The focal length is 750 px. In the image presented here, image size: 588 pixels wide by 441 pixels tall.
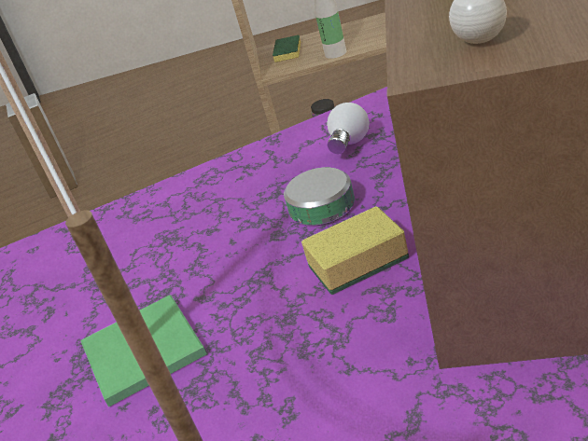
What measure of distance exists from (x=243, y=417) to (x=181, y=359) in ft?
0.34

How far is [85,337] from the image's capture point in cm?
85.5

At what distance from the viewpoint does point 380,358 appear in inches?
28.31

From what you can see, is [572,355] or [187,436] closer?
[187,436]

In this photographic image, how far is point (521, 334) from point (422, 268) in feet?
0.38

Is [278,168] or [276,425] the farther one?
[278,168]

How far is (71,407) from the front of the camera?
767 mm

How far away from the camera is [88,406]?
763mm

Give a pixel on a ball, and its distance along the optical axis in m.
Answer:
(478, 14), 0.539 m

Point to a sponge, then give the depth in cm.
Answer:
[355,249], 80.1 cm

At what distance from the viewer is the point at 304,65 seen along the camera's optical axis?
2.04 metres

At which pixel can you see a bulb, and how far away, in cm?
[346,126], 101.9 cm

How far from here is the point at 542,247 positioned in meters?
0.60

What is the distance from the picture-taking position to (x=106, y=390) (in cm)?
75.3

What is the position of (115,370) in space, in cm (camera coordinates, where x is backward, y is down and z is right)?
(-77.4, 15.6, -18.5)

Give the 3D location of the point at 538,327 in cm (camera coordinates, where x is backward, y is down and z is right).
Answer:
(-65.0, 9.3, 21.0)

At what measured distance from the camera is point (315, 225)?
91.7 centimetres

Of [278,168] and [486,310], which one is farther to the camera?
[278,168]

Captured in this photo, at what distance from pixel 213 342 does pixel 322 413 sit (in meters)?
0.17

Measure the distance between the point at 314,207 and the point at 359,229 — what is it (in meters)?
0.09

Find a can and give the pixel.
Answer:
(319,196)
